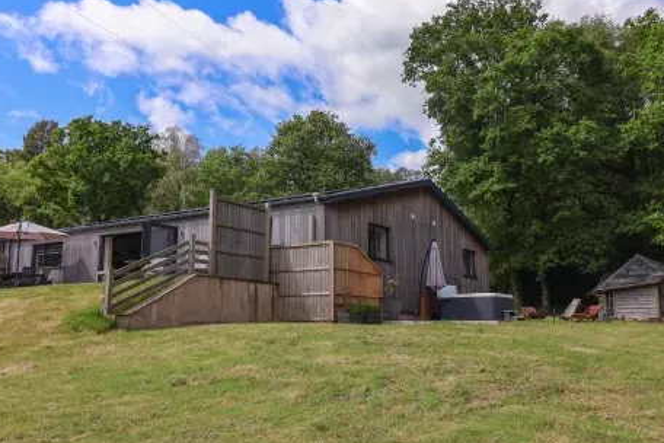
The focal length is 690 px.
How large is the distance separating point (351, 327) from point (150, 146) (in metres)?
33.9

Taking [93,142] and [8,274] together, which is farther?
[93,142]

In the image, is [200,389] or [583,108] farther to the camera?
[583,108]

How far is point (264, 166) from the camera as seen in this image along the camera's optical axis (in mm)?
48037

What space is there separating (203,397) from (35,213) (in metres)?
43.6

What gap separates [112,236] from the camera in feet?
86.1

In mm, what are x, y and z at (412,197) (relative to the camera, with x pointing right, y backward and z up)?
(2868, -24237, 855)

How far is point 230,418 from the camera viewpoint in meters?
8.12

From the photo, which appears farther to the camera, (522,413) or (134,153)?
(134,153)

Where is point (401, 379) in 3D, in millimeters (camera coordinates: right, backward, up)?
(966, -9599, -2201)

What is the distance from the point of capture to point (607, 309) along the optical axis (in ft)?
91.6

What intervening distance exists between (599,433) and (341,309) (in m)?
11.0

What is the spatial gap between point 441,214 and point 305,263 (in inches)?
364

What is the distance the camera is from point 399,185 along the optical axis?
23.1 m

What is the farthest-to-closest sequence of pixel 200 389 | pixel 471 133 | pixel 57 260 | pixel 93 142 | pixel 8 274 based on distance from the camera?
pixel 93 142
pixel 471 133
pixel 57 260
pixel 8 274
pixel 200 389

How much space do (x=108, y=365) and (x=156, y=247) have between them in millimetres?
12937

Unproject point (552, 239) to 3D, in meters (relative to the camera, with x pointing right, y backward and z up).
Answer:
(10.68, -33.01, -0.88)

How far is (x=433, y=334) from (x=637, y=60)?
23476mm

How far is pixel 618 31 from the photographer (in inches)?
1526

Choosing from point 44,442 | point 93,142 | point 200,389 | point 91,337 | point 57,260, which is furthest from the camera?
point 93,142

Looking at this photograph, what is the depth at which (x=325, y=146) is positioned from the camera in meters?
48.2

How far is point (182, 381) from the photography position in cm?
991

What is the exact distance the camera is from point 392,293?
73.1ft
